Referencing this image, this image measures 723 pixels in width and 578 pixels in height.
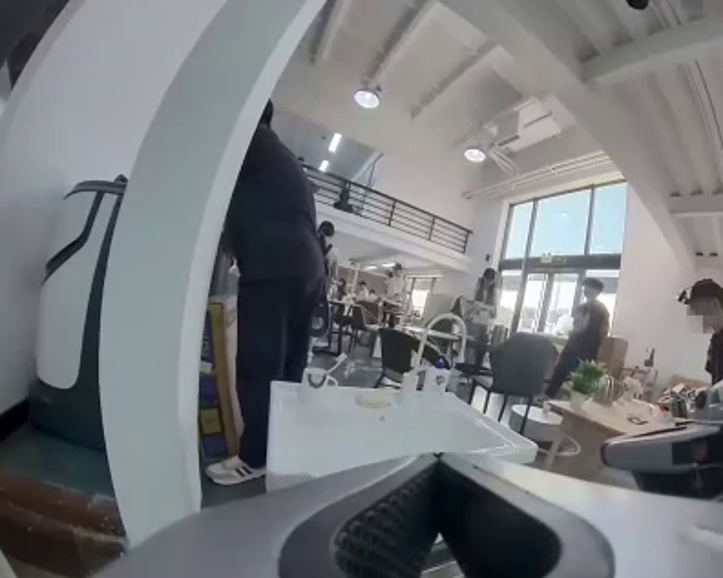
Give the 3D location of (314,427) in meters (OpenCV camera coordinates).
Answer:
(-0.132, 0.347, 0.667)

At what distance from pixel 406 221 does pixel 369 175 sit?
4.652 ft

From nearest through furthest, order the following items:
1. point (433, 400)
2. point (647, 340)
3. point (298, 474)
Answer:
point (298, 474) → point (433, 400) → point (647, 340)

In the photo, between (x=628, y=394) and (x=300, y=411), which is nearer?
(x=300, y=411)

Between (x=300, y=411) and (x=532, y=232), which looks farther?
(x=532, y=232)

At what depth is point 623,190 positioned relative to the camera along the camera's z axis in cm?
359.7

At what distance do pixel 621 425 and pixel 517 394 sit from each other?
665 mm

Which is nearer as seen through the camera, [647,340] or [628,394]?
[628,394]

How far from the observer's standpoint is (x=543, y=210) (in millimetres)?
5439

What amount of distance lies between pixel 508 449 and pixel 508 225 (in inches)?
276.63

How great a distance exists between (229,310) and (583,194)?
6382 millimetres

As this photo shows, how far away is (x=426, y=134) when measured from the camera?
6.400 m

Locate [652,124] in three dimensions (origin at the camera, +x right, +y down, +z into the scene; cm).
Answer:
(204.7, -138.9, 121.4)

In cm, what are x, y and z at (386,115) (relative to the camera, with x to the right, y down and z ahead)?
(38.8, -404.6, 605.9)

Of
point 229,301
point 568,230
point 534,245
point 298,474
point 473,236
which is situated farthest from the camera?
point 473,236

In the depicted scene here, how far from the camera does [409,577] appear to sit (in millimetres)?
67

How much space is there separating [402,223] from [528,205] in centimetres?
318.0

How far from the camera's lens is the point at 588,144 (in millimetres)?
3856

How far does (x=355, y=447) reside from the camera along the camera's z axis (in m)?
0.605

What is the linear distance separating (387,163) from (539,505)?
23.198ft

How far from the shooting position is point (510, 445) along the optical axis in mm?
633

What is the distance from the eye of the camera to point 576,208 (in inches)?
180.60

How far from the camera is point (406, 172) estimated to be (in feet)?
21.557
